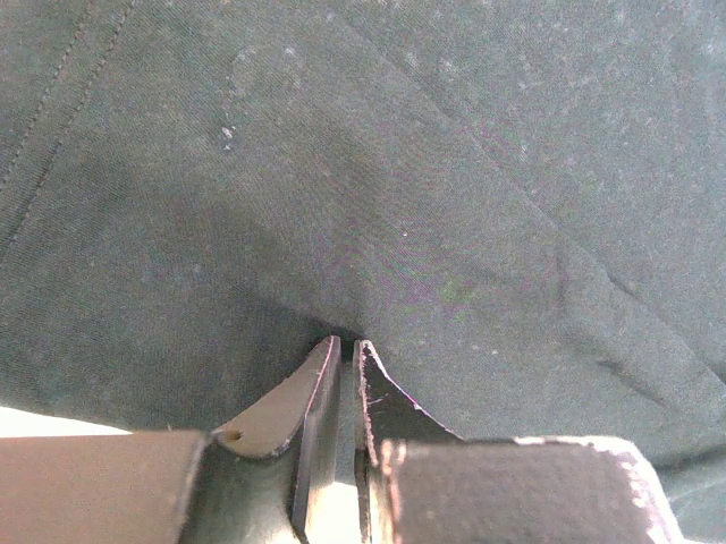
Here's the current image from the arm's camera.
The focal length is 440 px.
Which is at a greater distance from the camera, the spot at (676,207) or the spot at (701,315)? Tell me briefly.
Answer:
The spot at (701,315), I'd say.
I want to know how far the spot at (18,326) is from the spot at (600,190). Give it in m. Tell me briefly.
Answer:
Estimated: 0.194 m.
Pick the farther one: the spot at (600,190) or the spot at (18,326). Tell me briefly.
Answer:
The spot at (600,190), it's more distant.
Estimate the camera's range to the spot at (352,383). Give it in m. Tell me briefly.
Answer:
Roughly 0.158 m.
Looking at this photo, what's the depth of the spot at (648,107), in m? Tell me briefly.
Answer:
Depth: 0.161 m.
